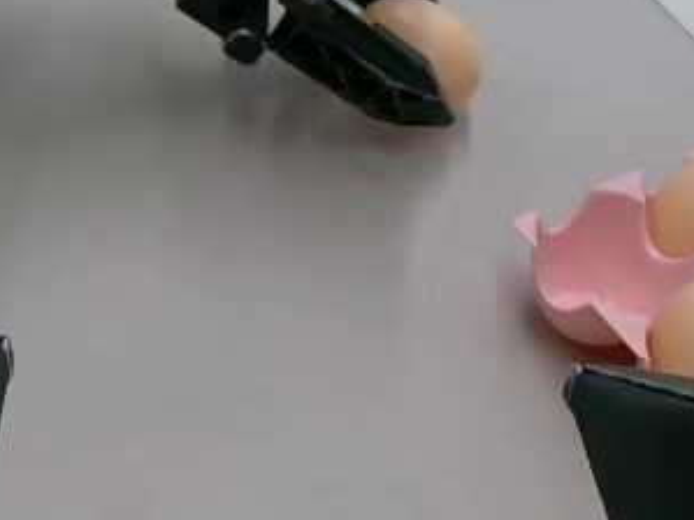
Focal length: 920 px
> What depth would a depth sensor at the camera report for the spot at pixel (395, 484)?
237 millimetres
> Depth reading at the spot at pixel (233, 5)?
297 millimetres
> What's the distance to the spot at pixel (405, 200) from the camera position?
314 millimetres
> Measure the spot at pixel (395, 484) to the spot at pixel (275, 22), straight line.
161 millimetres
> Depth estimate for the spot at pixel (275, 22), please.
311 millimetres
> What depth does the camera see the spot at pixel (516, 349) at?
280 millimetres
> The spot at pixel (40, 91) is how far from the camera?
302 millimetres
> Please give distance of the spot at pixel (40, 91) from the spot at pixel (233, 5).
71 millimetres
